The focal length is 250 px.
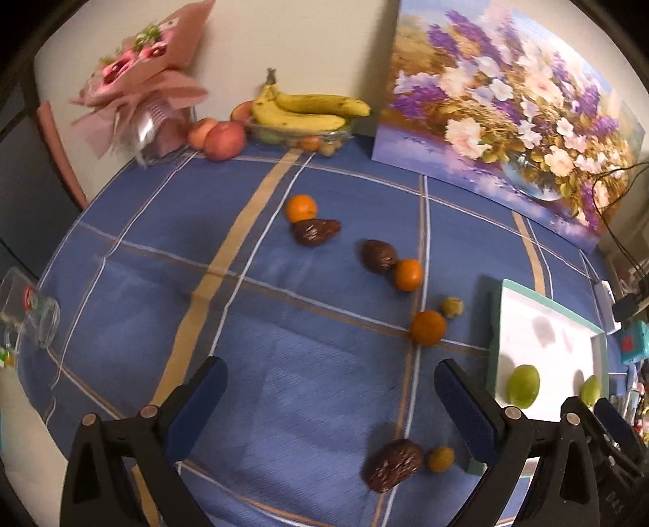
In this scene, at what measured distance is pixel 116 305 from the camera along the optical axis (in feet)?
0.752

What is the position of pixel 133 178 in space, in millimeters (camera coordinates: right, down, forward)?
(-398, -219, 359)

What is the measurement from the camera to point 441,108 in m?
0.296

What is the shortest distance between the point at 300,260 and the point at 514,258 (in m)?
0.320

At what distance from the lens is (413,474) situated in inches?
6.78

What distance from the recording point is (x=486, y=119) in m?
0.280

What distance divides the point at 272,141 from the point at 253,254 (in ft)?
0.833

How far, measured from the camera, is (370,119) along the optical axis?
0.417 m

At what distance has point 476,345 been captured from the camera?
0.240 m

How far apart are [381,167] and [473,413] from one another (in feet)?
1.320

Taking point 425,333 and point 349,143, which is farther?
point 349,143

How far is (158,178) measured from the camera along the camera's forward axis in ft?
1.164

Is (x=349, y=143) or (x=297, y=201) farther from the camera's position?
(x=349, y=143)

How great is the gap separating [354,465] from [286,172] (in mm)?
392

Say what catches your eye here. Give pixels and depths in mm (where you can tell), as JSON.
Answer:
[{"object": "flower painting", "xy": [506, 113], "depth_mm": 256}, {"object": "glass jar", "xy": [29, 312]}, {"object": "pink bouquet", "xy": [142, 89]}]

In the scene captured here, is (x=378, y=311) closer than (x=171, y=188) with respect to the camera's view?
Yes

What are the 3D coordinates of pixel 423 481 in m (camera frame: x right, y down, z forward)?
(0.089, 0.185, 0.167)

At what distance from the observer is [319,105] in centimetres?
34.5
